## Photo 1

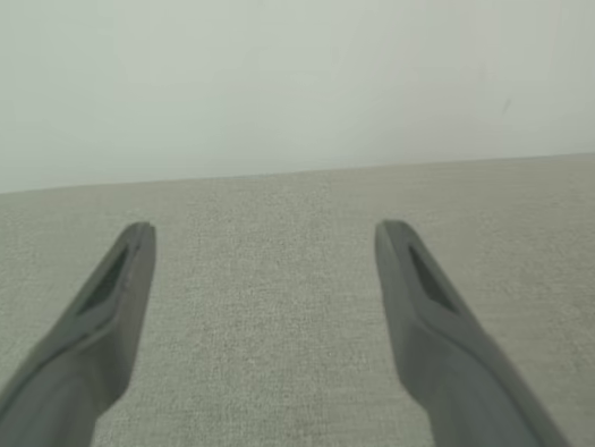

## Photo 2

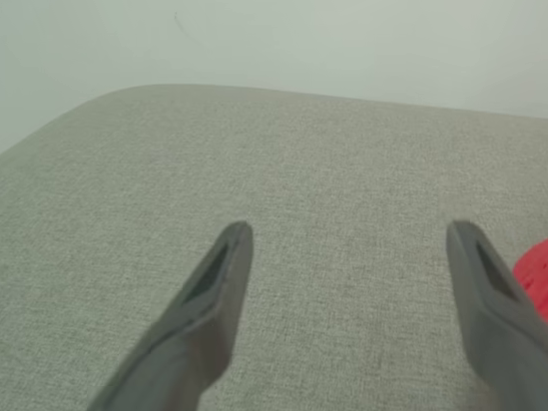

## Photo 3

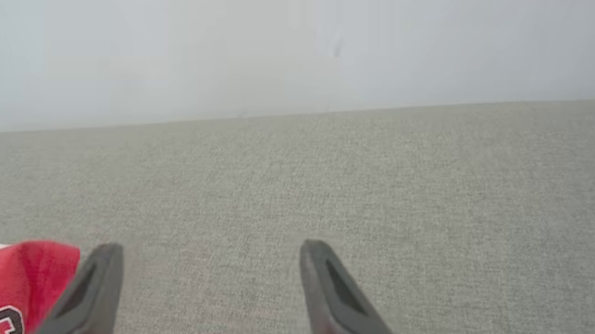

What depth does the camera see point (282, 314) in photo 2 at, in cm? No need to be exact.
Point (282, 314) in photo 2 is at a depth of 24 cm.

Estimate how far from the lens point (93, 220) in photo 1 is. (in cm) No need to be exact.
The depth of point (93, 220) in photo 1 is 40 cm.

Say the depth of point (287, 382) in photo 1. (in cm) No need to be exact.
The z-distance from the camera to point (287, 382) in photo 1 is 25 cm.

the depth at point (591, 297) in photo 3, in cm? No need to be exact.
The z-distance from the camera to point (591, 297) in photo 3 is 19 cm.

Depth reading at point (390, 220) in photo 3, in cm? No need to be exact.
Seen from the camera, point (390, 220) in photo 3 lies at a depth of 24 cm.

